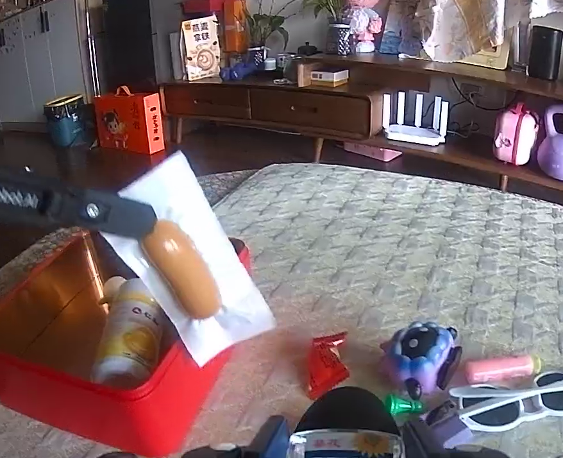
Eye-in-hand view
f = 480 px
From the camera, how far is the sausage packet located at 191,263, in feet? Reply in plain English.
0.8 feet from the camera.
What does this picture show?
A black gripper holds a packaged item over a patterned padded surface with a red container, small toys and sunglasses on it, in a room with a wooden cabinet behind.
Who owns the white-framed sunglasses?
The photo can't tell us who owns them.
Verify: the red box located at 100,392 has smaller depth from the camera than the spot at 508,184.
Yes.
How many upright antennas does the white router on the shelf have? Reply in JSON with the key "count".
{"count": 4}
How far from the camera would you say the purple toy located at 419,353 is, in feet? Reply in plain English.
The purple toy located at 419,353 sits about 1.0 feet away.
